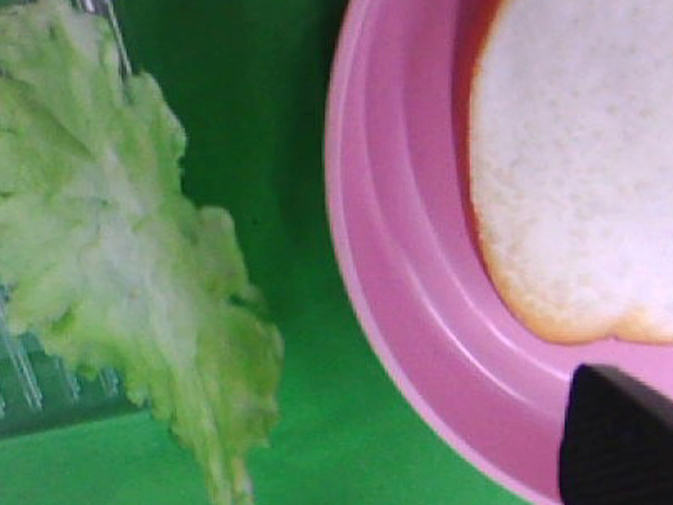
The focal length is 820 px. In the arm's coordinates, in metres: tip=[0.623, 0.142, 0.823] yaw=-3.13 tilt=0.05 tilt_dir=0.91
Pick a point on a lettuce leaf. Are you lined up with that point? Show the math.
Lettuce leaf: at (127, 274)
Going straight down, the gripper lands at: (256, 376)
Offset right in the image ≈ -0.030 m
Offset up in the image ≈ -0.011 m, ignoring height (the point only appears above the landing spot because of the viewpoint)
Image right, in the arm's axes = (cos(yaw), sin(yaw)) = (cos(-3.13), sin(-3.13)) = (-1.000, -0.012)
Image up, in the arm's axes = (-sin(yaw), cos(yaw)) = (0.012, -1.000)
Move = offset right × image right + offset up × image up = -0.030 × (-1.000, -0.012) + (-0.011) × (0.012, -1.000) = (0.030, 0.011) m
Target = tip + move = (0.623, 0.142) + (0.030, 0.011) = (0.653, 0.153) m
Length of the move = √(0.030² + 0.011²) = 0.032 m
Lined up (within 0.02 m)? 0.032 ≥ 0.02, so no
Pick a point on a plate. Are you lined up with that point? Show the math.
Plate: at (485, 382)
Going straight down, the gripper lands at: (256, 376)
Offset right in the image ≈ 0.058 m
Offset up in the image ≈ -0.043 m
Image right, in the arm's axes = (cos(yaw), sin(yaw)) = (cos(-3.13), sin(-3.13)) = (-1.000, -0.012)
Image up, in the arm's axes = (-sin(yaw), cos(yaw)) = (0.012, -1.000)
Move = offset right × image right + offset up × image up = 0.058 × (-1.000, -0.012) + (-0.043) × (0.012, -1.000) = (-0.059, 0.042) m
Target = tip + move = (0.623, 0.142) + (-0.059, 0.042) = (0.564, 0.184) m
Length of the move = √((-0.059)² + 0.042²) = 0.072 m
Lined up (within 0.02 m)? 0.072 ≥ 0.02, so no
